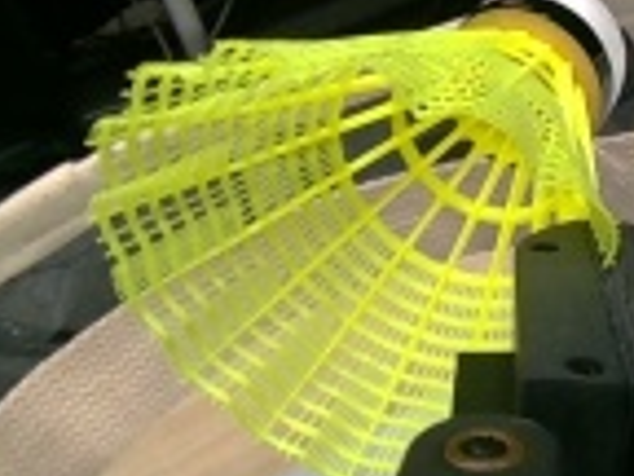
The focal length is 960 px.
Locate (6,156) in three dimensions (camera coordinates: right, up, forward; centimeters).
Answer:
(-50.3, 13.2, 176.6)

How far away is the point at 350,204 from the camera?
0.17 meters

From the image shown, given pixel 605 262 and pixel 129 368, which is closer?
pixel 605 262

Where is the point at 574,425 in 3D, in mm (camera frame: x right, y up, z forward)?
(22, -16, 80)

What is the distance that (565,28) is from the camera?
163 millimetres

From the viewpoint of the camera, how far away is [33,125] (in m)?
1.65

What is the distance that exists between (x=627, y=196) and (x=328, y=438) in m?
0.08

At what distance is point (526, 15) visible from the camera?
0.537 ft

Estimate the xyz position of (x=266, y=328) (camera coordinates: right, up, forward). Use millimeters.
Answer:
(-8, -16, 169)

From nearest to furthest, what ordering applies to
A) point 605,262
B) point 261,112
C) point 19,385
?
point 605,262
point 261,112
point 19,385

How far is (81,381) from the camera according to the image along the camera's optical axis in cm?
20.7

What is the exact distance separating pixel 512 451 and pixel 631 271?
4.2cm

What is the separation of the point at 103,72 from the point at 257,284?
175.9 cm

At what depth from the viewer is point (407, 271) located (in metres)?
0.17

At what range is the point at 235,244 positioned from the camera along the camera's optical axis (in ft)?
0.55

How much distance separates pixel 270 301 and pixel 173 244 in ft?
0.06

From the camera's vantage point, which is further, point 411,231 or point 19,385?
point 19,385

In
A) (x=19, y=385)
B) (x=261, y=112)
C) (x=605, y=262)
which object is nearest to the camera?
(x=605, y=262)

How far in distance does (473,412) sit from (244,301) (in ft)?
0.27

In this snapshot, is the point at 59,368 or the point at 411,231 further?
the point at 59,368

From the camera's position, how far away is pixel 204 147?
16.3 cm

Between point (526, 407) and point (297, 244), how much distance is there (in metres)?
0.09

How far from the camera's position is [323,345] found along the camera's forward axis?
16.9 centimetres
